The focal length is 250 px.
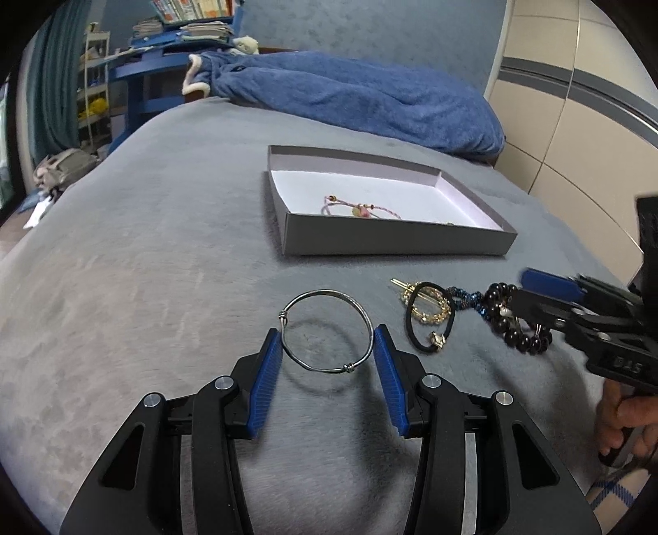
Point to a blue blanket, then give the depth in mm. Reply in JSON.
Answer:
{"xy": [354, 103], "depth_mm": 812}

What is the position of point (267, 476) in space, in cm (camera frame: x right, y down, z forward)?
(-2.6, 8.6, 7.8)

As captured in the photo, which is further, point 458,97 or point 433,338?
point 458,97

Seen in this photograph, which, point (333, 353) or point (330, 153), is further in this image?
point (330, 153)

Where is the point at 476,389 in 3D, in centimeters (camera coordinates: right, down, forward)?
(9.3, 7.5, 12.8)

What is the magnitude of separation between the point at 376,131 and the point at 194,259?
91.5 cm

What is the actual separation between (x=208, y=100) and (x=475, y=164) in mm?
1042

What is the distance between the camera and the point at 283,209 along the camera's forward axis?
0.563 ft

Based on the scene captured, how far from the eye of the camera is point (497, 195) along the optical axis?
560 mm

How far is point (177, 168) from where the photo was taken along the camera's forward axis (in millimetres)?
275

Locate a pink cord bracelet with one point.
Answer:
(357,208)

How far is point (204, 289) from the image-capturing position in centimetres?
14.9

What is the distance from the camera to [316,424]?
0.102 m

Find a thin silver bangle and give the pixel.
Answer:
[327, 331]

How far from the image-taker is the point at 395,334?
0.504 ft

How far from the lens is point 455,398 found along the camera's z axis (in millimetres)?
66

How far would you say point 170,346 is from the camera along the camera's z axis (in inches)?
4.46

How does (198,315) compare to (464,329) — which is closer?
(198,315)

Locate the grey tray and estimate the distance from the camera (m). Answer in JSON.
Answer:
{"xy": [395, 238], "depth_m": 0.200}

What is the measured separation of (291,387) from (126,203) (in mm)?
245

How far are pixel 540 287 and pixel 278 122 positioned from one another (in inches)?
27.32
